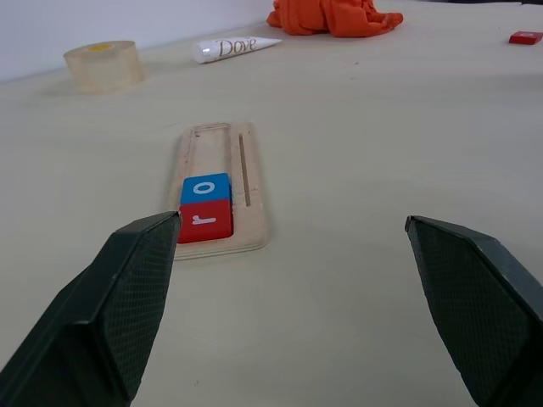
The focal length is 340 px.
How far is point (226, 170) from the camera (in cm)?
26.2
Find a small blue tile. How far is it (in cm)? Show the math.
Location: (212, 186)
Opposite edges: (182, 191), (229, 185)
Size in the image = √((229 - 182)² + (191 - 185)²) = 47 px
Actual size ≈ 3.2 cm
Distance = focal length · actual size / size in the image = 340 · 3.2 / 47 = 23.1 cm
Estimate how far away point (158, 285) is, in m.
0.08
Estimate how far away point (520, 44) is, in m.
0.48
